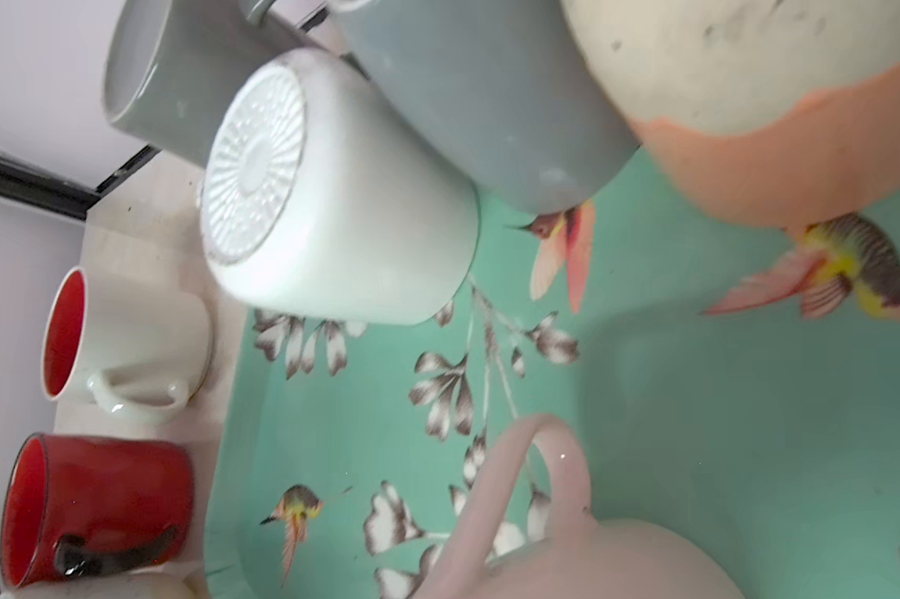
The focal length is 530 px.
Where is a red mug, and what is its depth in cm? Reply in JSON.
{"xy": [98, 508], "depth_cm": 32.2}
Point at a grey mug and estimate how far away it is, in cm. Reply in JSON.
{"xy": [197, 33], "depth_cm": 21.1}
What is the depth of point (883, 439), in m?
0.143
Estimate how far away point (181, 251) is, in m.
0.454
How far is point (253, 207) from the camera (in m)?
0.193
